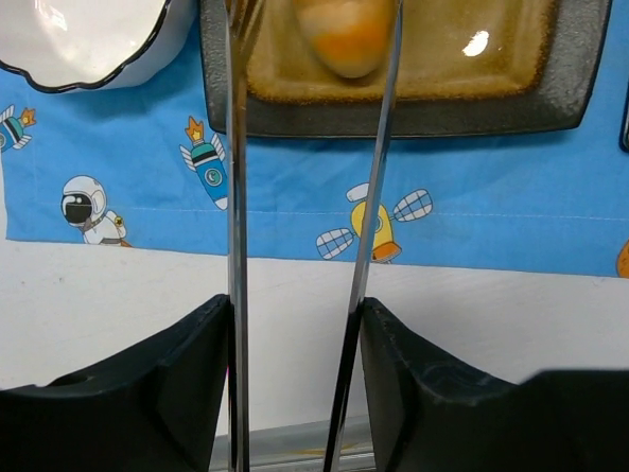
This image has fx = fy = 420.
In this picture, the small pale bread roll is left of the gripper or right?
right
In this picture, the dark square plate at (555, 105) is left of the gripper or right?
right
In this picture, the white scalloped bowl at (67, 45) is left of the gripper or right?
left
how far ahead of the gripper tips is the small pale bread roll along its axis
13.2cm
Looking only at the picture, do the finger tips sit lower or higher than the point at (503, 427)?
higher
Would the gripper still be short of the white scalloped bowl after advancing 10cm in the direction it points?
yes
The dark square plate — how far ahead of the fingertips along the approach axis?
10.2cm
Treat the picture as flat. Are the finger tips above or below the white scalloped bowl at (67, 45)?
below
